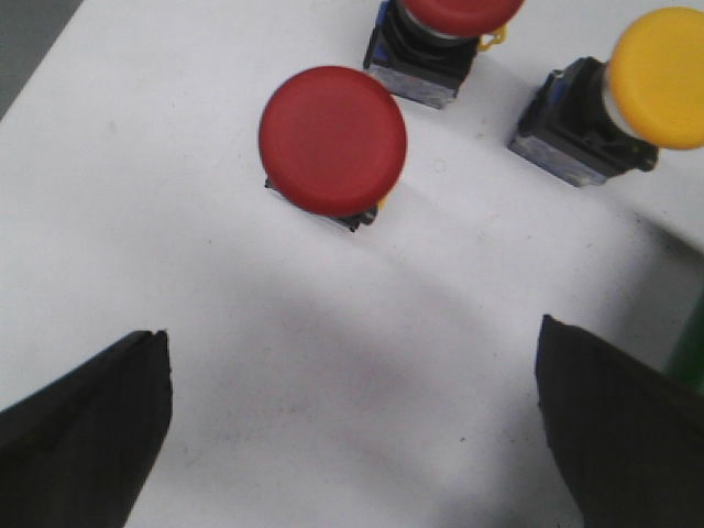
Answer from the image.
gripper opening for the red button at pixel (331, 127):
1.5 inches
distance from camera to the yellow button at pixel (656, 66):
5.7 inches
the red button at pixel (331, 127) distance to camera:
5.4 inches
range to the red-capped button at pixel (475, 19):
5.6 inches
